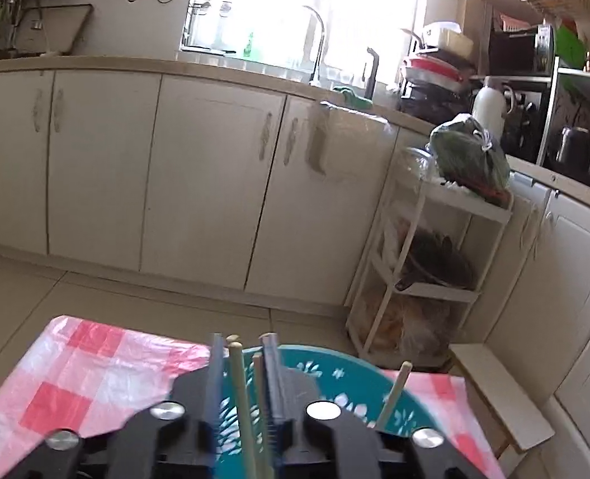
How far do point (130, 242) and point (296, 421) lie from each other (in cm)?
112.6

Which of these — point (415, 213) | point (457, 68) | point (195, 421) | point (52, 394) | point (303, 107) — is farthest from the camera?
point (457, 68)

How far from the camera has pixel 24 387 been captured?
220 mm

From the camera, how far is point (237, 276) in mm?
1162

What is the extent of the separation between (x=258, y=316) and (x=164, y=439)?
3.808ft

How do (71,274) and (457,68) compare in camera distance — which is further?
(457,68)

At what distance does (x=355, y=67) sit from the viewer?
1.51m

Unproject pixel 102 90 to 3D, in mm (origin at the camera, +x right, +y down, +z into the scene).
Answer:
(-559, -465, 854)

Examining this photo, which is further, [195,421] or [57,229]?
[57,229]

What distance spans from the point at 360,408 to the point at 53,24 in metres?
1.75

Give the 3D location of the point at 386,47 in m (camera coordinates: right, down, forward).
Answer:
(0.485, -0.943, 1.485)

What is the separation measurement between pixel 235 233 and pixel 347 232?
367mm

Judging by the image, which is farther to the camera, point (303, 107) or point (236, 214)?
point (236, 214)

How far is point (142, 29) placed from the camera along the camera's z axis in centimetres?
122.3

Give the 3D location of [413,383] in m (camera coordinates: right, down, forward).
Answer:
(0.156, 0.178, 0.393)

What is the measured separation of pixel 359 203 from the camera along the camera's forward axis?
110.6cm

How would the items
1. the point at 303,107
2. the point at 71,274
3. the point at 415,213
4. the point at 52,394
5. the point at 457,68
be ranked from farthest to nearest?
the point at 457,68, the point at 71,274, the point at 303,107, the point at 415,213, the point at 52,394

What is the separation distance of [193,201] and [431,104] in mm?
1072

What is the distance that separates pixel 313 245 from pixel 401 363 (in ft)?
1.59

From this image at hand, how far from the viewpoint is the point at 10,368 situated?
0.63 metres

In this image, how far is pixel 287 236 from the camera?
3.686ft

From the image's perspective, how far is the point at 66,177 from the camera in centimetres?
93.2

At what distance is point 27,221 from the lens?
95.8 centimetres
